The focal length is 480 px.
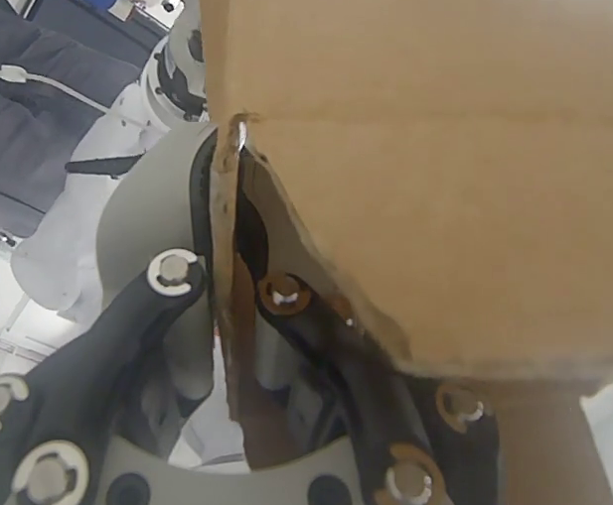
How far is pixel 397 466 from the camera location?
7.2cm

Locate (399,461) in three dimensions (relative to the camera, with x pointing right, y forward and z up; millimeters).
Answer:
(13, 73, -29)

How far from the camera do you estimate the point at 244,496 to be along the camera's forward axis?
6.8 cm

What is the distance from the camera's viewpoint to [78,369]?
7.5 cm

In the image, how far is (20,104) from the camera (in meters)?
0.778

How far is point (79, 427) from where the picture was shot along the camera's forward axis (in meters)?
0.069

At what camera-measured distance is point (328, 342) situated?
8.8 centimetres

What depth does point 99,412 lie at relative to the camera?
0.072m

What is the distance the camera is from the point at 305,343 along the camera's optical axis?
3.46 inches

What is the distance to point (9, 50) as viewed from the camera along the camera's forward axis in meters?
0.786

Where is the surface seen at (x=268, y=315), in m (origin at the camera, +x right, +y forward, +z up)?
(-0.007, 0.091, -0.012)
